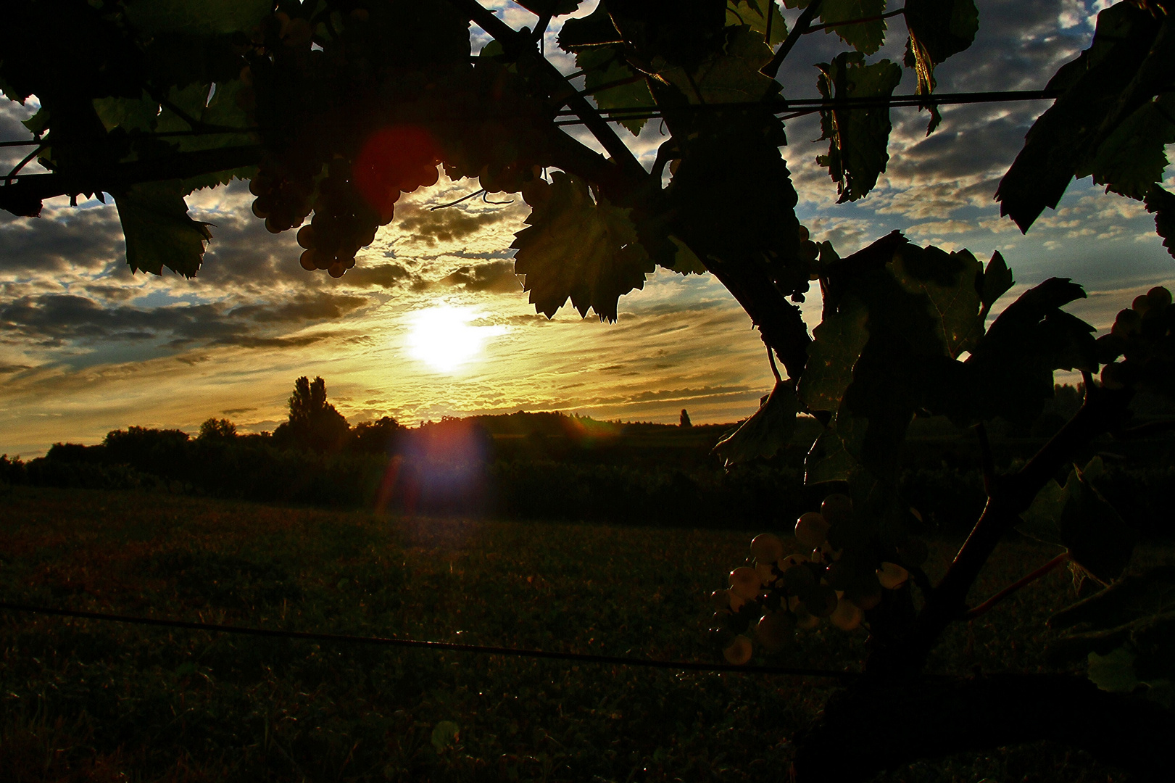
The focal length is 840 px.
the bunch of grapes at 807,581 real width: 7 cm
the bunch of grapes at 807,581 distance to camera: 51 cm
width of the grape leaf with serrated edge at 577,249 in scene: 11 cm
